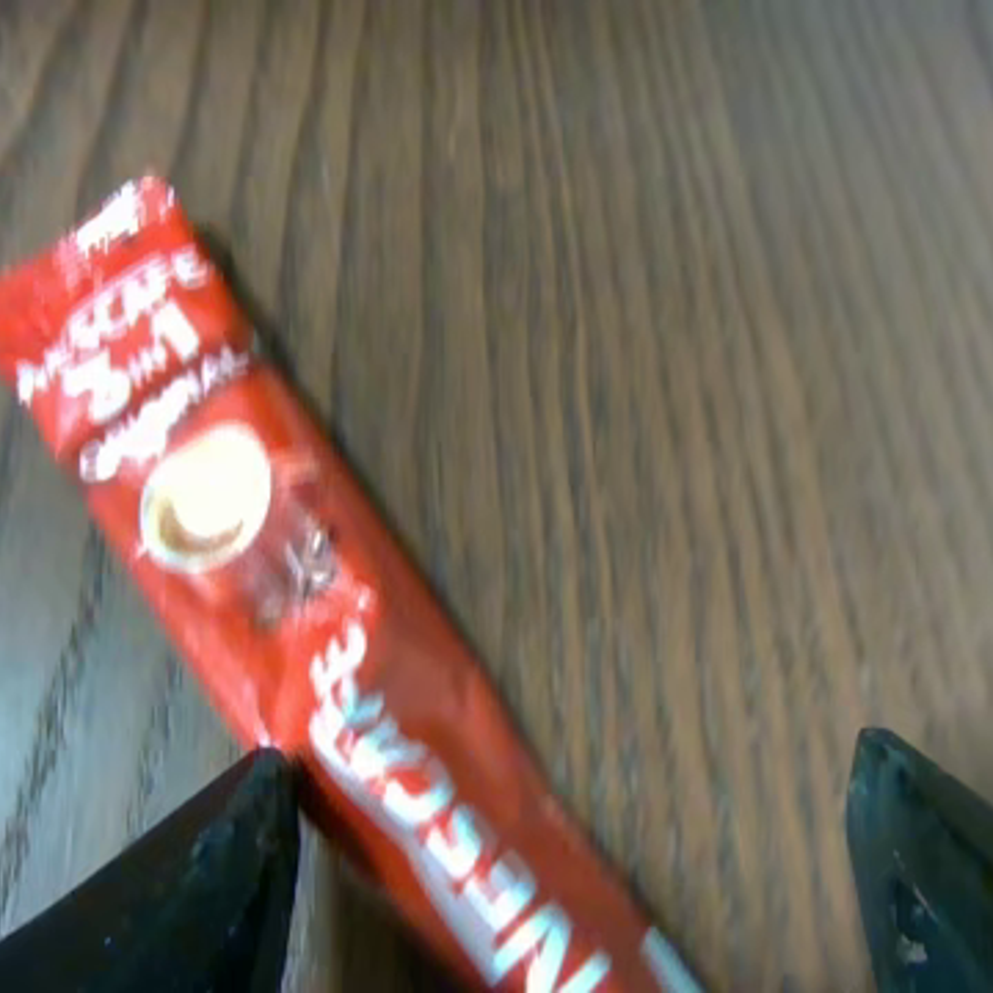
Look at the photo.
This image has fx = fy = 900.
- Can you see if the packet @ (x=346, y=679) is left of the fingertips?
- yes
